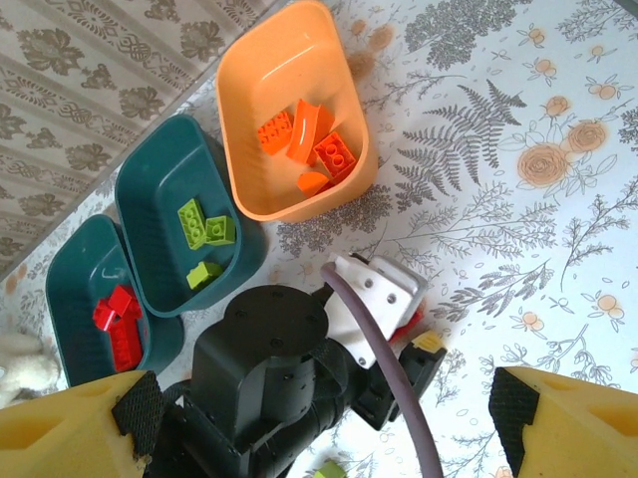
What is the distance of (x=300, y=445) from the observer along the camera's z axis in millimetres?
242

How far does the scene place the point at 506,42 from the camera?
38.8 centimetres

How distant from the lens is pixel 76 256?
0.580m

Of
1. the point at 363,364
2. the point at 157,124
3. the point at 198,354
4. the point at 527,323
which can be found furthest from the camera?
the point at 157,124

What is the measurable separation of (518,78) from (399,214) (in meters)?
0.175

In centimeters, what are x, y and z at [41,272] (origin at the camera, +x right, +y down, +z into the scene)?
(-50.9, 6.1, 69.8)

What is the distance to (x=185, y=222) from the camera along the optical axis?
52.9 cm

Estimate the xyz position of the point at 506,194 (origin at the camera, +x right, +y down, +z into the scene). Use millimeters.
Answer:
(173, -41, 361)

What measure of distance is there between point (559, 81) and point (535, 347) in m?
0.244

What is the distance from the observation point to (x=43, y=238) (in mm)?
731

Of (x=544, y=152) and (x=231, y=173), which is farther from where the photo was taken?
(x=231, y=173)

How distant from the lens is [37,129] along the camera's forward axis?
0.580 meters

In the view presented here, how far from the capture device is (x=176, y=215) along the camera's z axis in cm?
55.5

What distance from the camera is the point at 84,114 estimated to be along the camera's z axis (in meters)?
0.591

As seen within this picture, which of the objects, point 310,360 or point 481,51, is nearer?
point 310,360

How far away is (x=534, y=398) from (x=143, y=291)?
46.7 centimetres

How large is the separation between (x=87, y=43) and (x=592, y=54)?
1.927 feet

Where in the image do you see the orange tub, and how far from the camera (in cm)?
[269, 70], 51.2 cm
